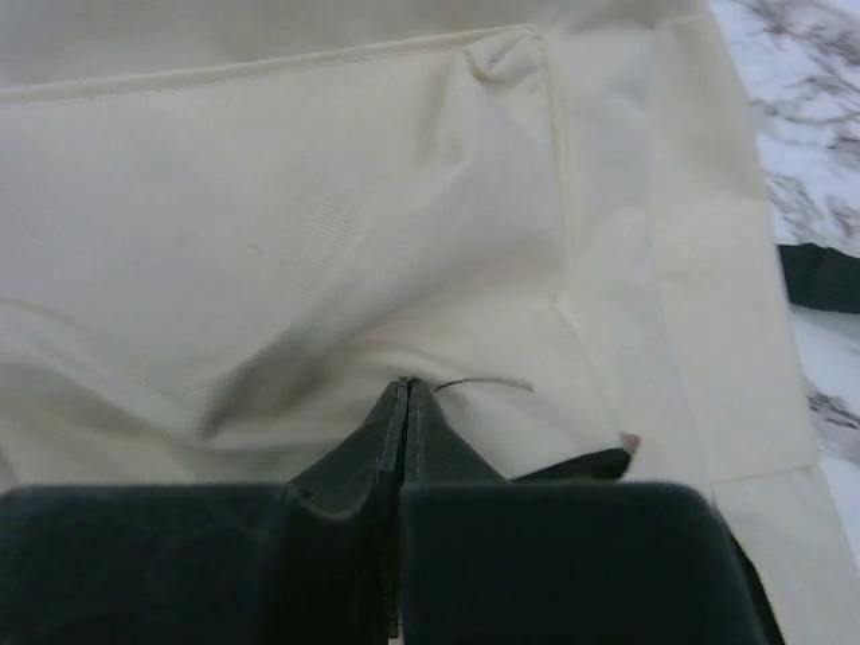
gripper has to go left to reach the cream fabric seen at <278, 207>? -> yes
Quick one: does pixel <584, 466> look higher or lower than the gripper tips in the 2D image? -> lower
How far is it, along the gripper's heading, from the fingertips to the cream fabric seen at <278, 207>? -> around 65 millimetres
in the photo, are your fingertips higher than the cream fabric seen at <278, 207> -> no
